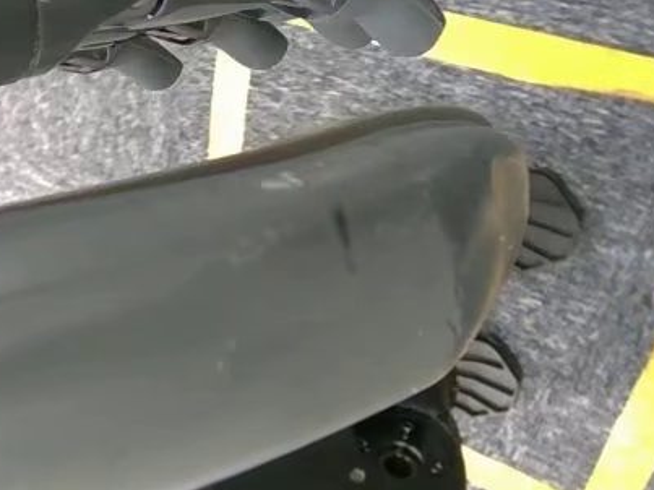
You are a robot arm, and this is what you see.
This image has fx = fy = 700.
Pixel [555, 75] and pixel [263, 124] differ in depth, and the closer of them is pixel [555, 75].
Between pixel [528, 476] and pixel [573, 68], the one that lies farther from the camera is pixel [528, 476].
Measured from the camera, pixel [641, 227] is 23 in away.
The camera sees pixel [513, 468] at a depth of 29 in.
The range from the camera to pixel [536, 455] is 28 in.
